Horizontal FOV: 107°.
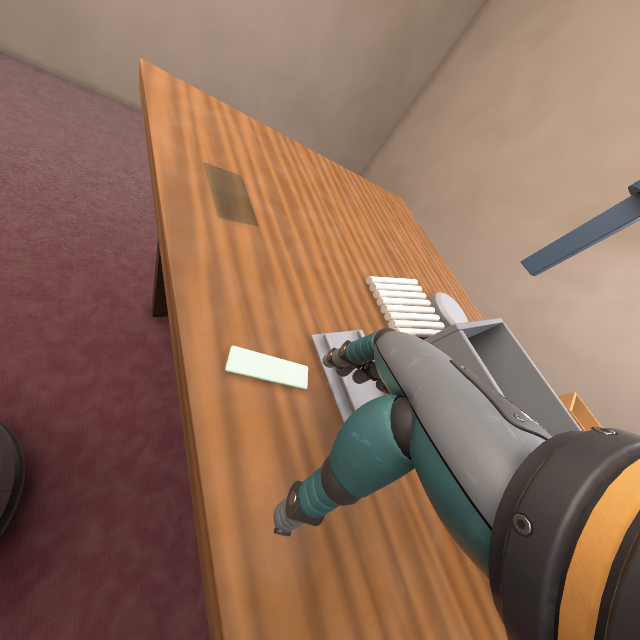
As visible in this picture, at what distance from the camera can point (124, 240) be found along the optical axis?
3.354 ft

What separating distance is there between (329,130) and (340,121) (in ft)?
0.360

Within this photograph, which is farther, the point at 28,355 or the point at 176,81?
the point at 28,355

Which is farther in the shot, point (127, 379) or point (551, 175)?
point (551, 175)

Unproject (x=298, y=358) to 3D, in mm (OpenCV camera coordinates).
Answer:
(-25, 46, 277)

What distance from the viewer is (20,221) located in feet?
2.777

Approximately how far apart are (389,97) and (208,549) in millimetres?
2779

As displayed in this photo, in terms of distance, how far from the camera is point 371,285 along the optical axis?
44.5cm

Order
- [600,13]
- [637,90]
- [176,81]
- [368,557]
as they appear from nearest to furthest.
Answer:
[368,557] < [176,81] < [637,90] < [600,13]

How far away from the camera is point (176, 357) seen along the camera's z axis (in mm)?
235

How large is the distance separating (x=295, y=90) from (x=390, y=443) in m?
2.359

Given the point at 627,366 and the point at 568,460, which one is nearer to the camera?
the point at 568,460

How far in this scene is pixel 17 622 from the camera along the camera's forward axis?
488mm

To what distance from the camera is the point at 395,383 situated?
10.1 cm

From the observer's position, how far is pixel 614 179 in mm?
1247

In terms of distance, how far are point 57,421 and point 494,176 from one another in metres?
2.550

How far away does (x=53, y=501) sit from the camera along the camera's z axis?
586 millimetres

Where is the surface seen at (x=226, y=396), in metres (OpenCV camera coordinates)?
(-0.085, 0.070, 0.213)

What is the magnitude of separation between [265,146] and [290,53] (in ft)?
5.539

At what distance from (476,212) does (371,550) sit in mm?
2138

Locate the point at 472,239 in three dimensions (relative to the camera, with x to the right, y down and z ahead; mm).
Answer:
(1149, -607, 1762)

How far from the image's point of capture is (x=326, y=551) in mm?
195

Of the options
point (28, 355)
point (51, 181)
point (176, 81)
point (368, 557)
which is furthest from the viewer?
point (51, 181)
